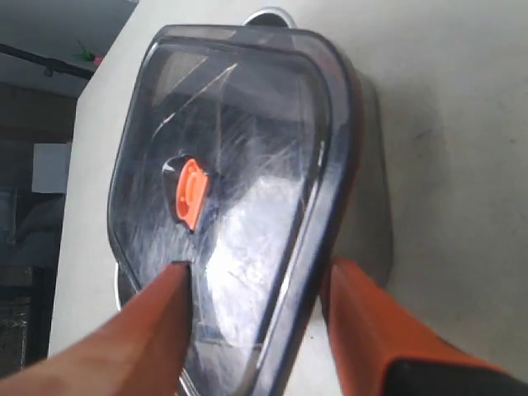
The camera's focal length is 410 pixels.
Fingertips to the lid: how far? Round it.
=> 2 inches
